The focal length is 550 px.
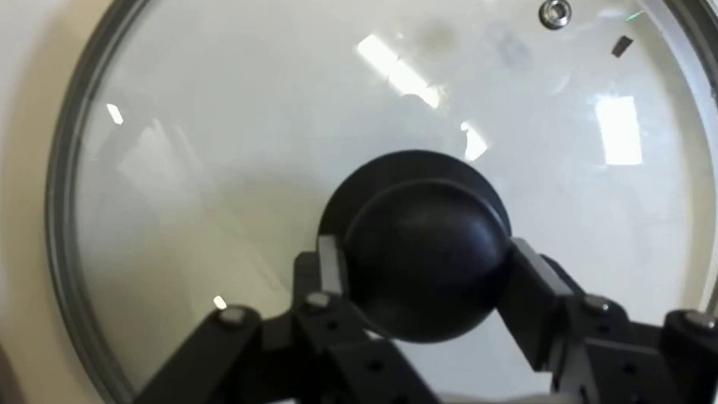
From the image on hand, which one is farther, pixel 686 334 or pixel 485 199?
pixel 485 199

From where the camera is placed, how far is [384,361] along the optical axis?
9.9cm

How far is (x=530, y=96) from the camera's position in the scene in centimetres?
21.0

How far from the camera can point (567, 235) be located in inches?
8.53

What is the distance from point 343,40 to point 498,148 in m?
0.070

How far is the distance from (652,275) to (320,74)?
147 millimetres

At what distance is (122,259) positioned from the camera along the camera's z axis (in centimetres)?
20.7

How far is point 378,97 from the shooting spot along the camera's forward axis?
206 millimetres

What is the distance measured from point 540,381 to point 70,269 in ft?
0.609

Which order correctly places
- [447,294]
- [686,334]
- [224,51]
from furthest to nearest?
[224,51] > [447,294] > [686,334]

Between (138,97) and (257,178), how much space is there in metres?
0.053

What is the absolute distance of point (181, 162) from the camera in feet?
0.669

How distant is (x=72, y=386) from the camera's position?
0.695 ft

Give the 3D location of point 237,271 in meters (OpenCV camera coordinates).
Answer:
(-0.047, 0.027, 0.210)

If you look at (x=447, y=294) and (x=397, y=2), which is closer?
(x=447, y=294)

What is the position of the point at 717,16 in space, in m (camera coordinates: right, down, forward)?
(0.126, -0.066, 0.208)

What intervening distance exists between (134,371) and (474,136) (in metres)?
0.159

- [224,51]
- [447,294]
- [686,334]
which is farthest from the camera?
[224,51]

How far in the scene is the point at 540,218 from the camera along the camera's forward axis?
8.47 inches

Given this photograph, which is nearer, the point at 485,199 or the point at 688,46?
the point at 485,199

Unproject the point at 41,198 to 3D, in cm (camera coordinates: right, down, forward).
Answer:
(-12.1, -0.1, 20.3)

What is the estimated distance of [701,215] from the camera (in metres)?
0.219

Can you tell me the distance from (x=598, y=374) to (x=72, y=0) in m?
0.203
